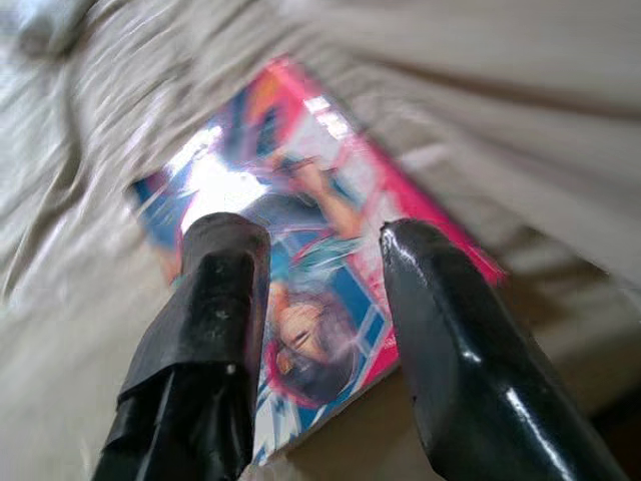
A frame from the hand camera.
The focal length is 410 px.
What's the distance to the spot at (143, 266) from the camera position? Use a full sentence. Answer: The scene depth at the spot at (143, 266) is 11.9 inches.
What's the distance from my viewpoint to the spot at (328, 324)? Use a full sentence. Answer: The scene depth at the spot at (328, 324) is 8.2 inches.
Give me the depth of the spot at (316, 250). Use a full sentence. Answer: The distance from the camera to the spot at (316, 250) is 8.9 inches.
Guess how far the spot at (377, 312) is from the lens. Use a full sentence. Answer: The camera sees the spot at (377, 312) at a depth of 7.9 inches.
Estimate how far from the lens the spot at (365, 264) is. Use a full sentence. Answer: The picture puts the spot at (365, 264) at a depth of 8.3 inches.
